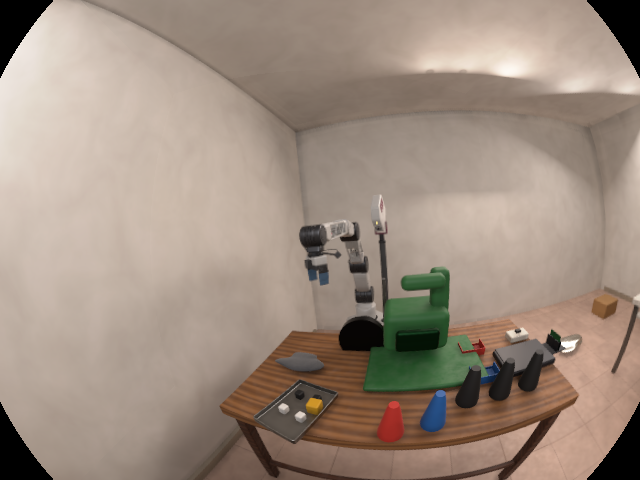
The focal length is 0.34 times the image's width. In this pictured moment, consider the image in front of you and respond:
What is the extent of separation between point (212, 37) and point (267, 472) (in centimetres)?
295.5

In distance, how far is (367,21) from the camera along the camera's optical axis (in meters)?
0.94

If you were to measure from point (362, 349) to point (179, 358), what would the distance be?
108.6 cm

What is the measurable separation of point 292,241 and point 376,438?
7.399ft

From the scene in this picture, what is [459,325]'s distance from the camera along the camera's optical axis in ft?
7.99

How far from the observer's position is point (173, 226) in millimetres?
1051

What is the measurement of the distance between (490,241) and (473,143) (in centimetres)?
134.0

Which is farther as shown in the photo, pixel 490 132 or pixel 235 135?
pixel 490 132

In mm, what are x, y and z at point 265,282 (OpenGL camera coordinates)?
(-510, -398, -1954)

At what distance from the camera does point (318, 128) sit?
2833 millimetres

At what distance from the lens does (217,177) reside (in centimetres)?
142.9

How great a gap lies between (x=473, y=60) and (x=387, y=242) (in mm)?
2388

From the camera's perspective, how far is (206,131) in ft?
4.25

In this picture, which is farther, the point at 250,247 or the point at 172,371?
the point at 250,247

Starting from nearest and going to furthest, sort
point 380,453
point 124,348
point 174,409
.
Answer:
1. point 124,348
2. point 174,409
3. point 380,453

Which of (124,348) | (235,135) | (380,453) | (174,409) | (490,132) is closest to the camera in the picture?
(124,348)

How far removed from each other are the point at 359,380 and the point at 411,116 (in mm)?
3006

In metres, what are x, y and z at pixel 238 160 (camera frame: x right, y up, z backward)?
(-0.697, 0.680, -1.674)

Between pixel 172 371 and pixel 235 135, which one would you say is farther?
pixel 235 135

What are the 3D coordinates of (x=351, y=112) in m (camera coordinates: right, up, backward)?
(0.408, 1.653, -2.448)

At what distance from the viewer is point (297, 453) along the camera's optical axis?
1003mm

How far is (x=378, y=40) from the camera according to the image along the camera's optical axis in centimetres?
114.2

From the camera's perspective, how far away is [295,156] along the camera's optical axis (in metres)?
2.88
